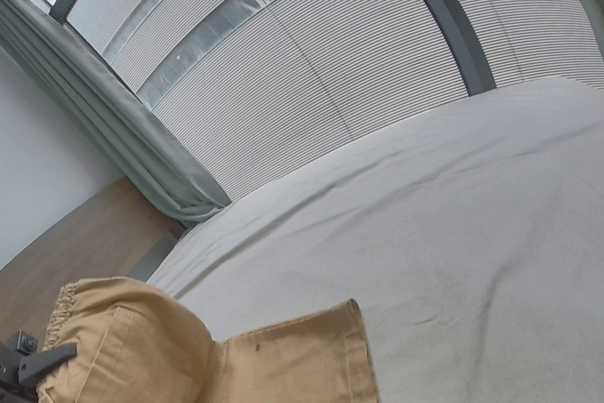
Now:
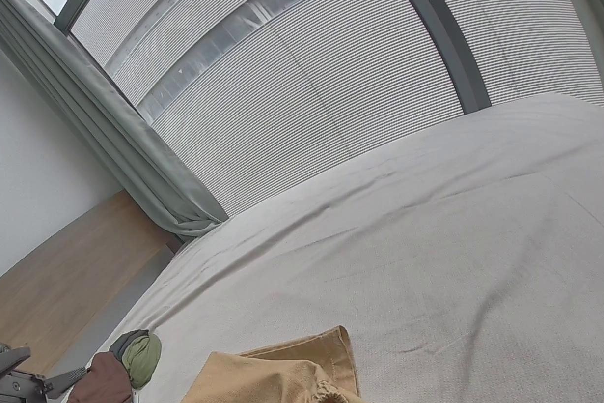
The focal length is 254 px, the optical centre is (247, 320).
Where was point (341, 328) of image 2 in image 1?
[352, 301]
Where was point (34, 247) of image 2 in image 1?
[36, 236]
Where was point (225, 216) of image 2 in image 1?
[228, 201]
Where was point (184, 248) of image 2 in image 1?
[188, 233]
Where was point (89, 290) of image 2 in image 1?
[93, 277]
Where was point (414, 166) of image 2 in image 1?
[420, 146]
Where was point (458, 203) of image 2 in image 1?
[465, 181]
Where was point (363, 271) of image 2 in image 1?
[372, 247]
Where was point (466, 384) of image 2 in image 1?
[481, 353]
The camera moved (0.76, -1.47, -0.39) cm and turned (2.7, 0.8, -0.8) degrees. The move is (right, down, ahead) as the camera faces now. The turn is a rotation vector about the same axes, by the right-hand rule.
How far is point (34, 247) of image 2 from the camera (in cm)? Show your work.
Match in image 1: (36, 236)
Lens distortion: too large to triangulate
Estimated depth: about 86.1 cm
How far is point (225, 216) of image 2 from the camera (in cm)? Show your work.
Match in image 1: (228, 201)
Lens distortion: too large to triangulate
Estimated depth: about 133.5 cm
